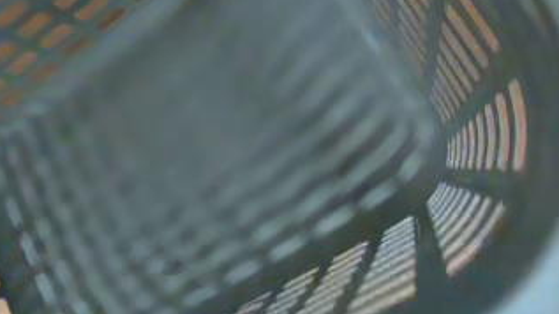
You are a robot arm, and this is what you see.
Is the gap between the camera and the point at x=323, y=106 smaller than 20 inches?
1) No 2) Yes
2
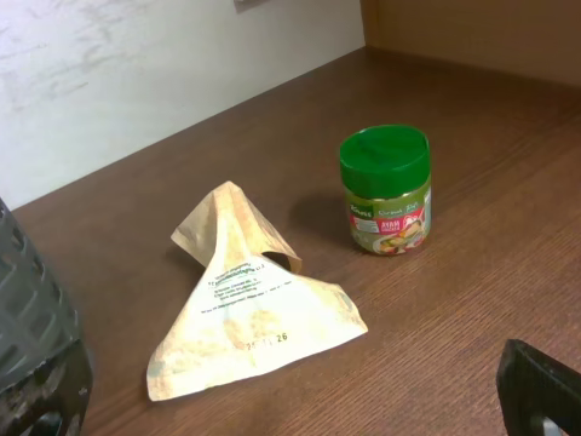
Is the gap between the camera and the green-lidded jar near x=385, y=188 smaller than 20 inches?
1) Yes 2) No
1
